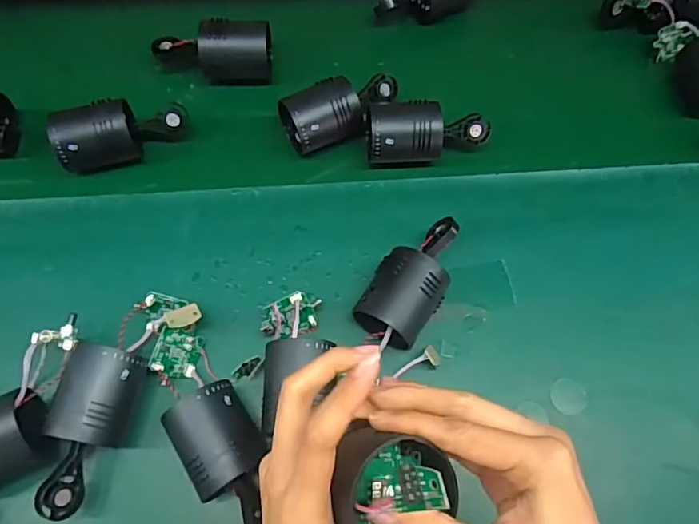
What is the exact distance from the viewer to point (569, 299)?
17.94 inches

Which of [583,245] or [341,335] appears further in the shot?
[583,245]

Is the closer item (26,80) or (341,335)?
(341,335)

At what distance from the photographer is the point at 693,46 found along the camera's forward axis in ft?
1.778

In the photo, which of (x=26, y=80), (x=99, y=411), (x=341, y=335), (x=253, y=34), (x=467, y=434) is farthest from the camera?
(x=26, y=80)

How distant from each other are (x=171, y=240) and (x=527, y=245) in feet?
1.064

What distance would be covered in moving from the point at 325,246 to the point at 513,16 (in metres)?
0.549

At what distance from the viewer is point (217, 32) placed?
0.498 meters

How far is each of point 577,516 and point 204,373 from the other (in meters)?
0.295

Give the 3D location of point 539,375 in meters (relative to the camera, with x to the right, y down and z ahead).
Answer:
(0.157, 0.094, 0.427)

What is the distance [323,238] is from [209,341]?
5.19 inches

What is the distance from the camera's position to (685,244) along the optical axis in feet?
1.553

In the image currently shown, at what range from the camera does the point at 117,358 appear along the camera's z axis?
14.43 inches

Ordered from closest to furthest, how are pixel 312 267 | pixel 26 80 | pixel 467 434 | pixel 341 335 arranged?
pixel 467 434, pixel 341 335, pixel 312 267, pixel 26 80

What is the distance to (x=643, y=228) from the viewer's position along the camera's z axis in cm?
47.8

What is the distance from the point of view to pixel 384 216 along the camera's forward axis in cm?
47.4

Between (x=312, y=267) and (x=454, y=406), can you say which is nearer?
(x=454, y=406)

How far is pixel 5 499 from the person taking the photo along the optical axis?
37.7cm

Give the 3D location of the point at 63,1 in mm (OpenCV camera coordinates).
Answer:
(-510, -465, 921)

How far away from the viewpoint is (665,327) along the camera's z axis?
446mm

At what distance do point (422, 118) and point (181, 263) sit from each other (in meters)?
0.255

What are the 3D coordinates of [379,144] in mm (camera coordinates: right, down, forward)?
(27, -106, 469)

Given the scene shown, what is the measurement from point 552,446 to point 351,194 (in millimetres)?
312
